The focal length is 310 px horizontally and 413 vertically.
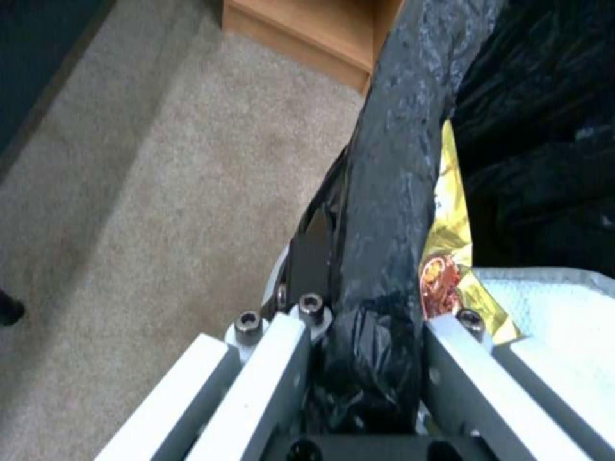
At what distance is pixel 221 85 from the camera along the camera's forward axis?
2.354 feet

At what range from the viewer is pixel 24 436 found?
401mm

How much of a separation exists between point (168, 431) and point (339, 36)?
0.851 metres

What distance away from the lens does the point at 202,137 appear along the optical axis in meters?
0.650

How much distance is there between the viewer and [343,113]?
2.643ft

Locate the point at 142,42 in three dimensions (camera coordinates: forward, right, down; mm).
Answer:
(696, -370, -315)

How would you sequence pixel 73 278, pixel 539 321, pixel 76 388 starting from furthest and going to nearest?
pixel 73 278 > pixel 76 388 > pixel 539 321

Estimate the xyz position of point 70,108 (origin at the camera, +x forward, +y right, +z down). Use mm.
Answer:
(585, -448, -172)

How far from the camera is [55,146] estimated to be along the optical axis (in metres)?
0.550

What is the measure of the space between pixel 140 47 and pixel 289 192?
1.356ft

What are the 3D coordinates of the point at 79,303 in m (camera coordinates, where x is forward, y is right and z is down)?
(0.473, -0.348, 0.085)

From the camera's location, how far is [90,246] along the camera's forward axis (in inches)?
19.98

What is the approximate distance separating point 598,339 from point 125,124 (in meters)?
0.709

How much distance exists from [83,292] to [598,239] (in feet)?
1.993

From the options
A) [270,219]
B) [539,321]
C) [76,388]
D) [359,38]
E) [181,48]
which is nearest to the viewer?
[539,321]

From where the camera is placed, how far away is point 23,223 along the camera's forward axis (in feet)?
1.606

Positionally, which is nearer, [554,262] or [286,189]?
[554,262]

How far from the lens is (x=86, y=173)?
550 mm

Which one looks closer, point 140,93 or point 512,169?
point 512,169

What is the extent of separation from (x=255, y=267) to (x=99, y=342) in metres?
0.256

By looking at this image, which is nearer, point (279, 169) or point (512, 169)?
point (512, 169)

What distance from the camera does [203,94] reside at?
693 mm

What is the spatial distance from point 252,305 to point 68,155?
0.384 m
